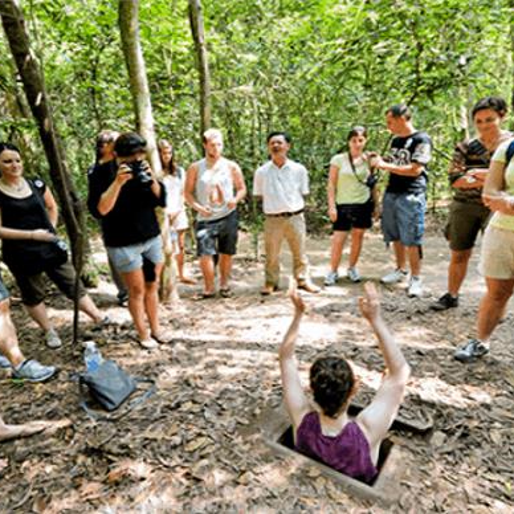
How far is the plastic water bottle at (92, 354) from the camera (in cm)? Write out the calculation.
Opposite edges: (91, 340), (91, 371)
Physical size ≈ 23.5 cm
Apparent size = 371 - 340 = 31 px
Focal length ≈ 390 px
Distance from the camera = focal length * physical size / apparent size = 390 * 23.5 / 31 = 295.6 cm
